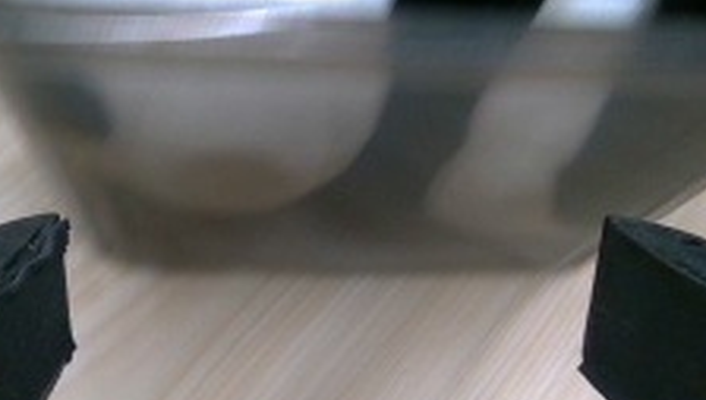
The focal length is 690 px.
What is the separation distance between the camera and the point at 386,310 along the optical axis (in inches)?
9.27

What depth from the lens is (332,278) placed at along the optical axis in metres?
0.238

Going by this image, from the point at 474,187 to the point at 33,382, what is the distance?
132 millimetres

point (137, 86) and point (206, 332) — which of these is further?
point (206, 332)

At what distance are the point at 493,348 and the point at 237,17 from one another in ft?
0.505

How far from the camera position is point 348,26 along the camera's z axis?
12.7 cm

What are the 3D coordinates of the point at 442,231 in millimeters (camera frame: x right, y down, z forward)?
(26, 10, 213)

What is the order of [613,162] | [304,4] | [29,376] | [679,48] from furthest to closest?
1. [613,162]
2. [304,4]
3. [679,48]
4. [29,376]

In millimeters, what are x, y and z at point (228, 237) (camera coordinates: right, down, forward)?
(-38, 11, 204)

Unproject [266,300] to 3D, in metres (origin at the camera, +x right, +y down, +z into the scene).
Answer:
(-0.030, 0.034, 0.229)

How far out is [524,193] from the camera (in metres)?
0.194

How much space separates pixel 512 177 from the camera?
7.28 inches

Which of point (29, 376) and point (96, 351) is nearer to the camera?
point (29, 376)

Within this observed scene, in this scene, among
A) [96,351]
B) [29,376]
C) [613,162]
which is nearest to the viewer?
[29,376]

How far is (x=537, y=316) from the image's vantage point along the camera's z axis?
0.802 ft

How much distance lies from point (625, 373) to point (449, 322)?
5.73 inches

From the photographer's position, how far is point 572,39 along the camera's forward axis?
135mm

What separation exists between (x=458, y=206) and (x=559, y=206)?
0.098ft

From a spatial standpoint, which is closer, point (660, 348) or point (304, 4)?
point (660, 348)

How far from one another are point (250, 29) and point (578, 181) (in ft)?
0.349

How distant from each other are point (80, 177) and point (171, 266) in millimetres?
60

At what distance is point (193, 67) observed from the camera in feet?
0.430

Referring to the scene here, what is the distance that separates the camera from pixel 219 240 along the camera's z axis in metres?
0.207
